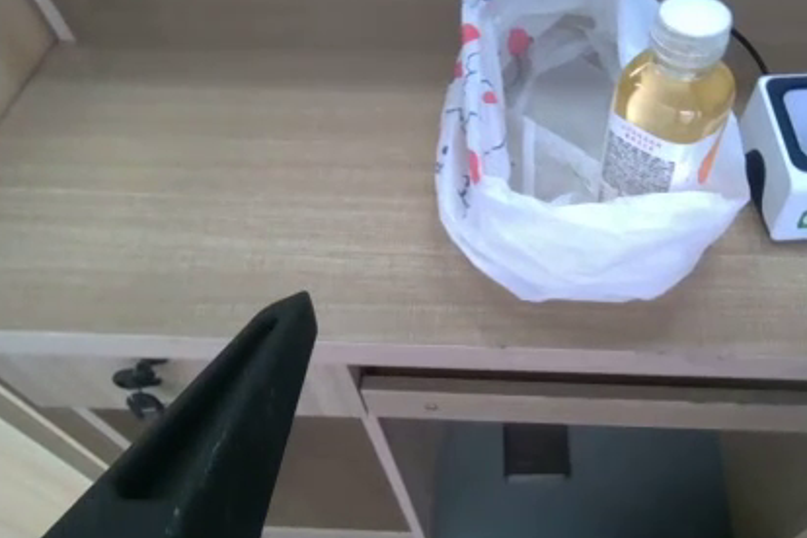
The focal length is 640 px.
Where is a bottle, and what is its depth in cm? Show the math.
Pixel: (669, 82)
Edge pixels: (616, 89), (729, 112)
Span in the image = sqrt((729 - 616)**2 + (112 - 89)**2) = 115 px
Real span ~ 6.3 cm
Depth = focal length * real span / span in the image = 640 * 6.3 / 115 = 35.1 cm
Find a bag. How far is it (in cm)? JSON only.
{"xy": [558, 170], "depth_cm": 50.1}
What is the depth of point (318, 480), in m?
0.975
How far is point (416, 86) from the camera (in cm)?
56.2
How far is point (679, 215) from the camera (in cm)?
34.8
